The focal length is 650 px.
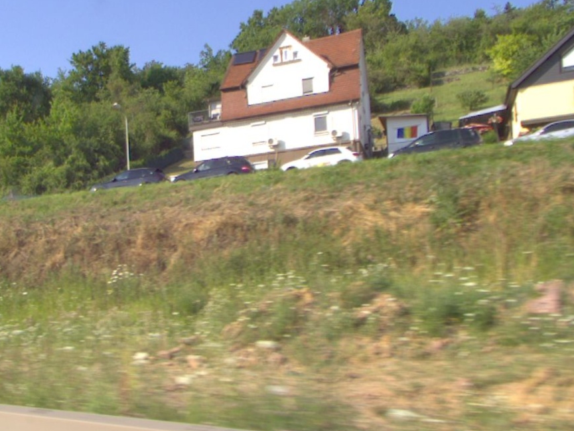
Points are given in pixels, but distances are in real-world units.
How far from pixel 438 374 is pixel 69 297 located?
51.6ft

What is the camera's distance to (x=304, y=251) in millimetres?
21636

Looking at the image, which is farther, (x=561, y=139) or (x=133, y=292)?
(x=561, y=139)

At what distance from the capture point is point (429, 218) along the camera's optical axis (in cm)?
2278

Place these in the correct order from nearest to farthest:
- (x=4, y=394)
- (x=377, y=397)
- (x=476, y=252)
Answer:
(x=4, y=394)
(x=377, y=397)
(x=476, y=252)

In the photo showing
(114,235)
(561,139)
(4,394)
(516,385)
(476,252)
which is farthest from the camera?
(561,139)

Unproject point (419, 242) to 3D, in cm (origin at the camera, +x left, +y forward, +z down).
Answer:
(-389, 2106, 85)

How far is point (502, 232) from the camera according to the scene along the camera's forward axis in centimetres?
1989

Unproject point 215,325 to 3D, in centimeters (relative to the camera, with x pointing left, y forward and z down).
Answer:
(142, 1299, 211)

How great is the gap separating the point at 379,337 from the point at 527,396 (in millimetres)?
3780

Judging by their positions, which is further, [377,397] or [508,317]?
[508,317]

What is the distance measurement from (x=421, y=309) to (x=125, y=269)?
12.9 meters

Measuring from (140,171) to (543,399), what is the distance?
61260mm

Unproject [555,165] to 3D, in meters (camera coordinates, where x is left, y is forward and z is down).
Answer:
(-8.94, 24.91, -1.54)

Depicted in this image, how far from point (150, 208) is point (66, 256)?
4520 mm

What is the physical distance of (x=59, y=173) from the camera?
180 ft

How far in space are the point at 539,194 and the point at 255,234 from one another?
9.22 m

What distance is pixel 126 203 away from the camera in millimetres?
31022

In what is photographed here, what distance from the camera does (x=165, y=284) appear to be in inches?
845

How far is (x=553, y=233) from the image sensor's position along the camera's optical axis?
19.9 m

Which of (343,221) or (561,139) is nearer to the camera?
(343,221)

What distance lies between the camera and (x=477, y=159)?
27.8m

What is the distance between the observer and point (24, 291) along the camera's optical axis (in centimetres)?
2270
